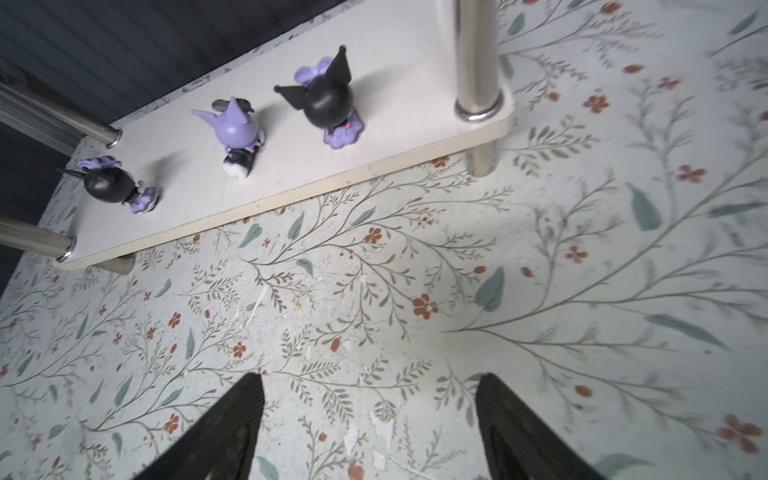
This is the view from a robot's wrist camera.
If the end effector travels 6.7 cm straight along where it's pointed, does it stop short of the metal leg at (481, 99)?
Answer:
yes
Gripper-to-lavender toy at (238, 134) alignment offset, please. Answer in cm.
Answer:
10.7 cm left / 5.5 cm up
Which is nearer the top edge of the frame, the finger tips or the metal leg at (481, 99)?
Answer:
the metal leg at (481, 99)
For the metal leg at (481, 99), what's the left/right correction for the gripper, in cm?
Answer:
7.0 cm right
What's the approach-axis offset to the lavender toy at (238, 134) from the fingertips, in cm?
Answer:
17.6 cm
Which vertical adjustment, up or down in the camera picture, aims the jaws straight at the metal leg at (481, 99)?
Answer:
up
